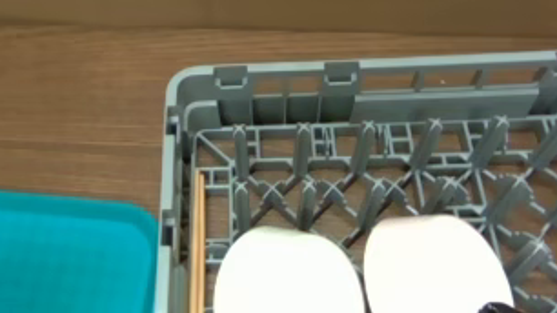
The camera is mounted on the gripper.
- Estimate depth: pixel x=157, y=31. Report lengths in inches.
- 26.5 in
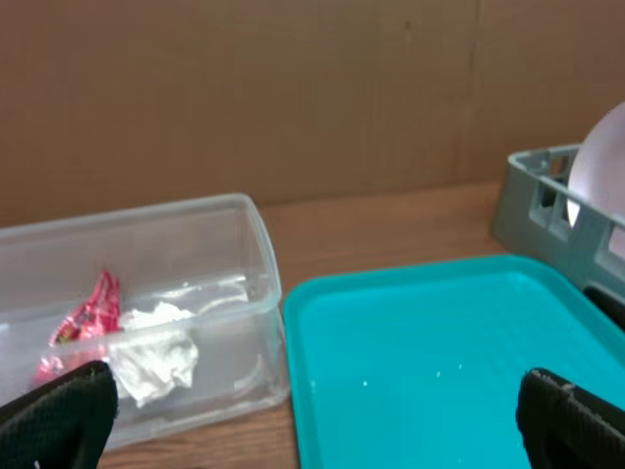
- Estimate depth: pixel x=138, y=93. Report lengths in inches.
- 22.2 in
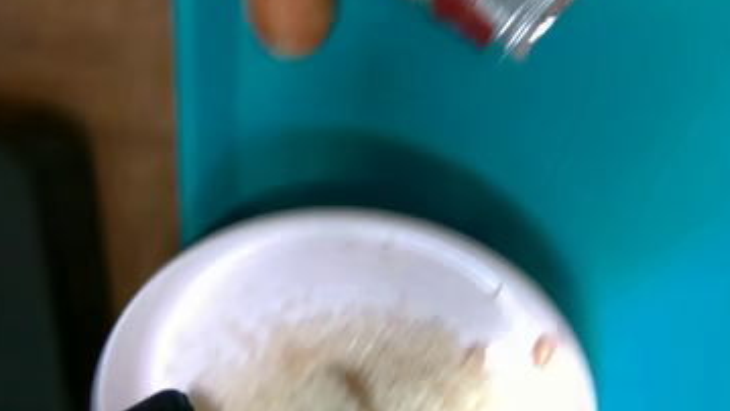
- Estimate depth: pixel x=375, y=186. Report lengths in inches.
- 9.6 in
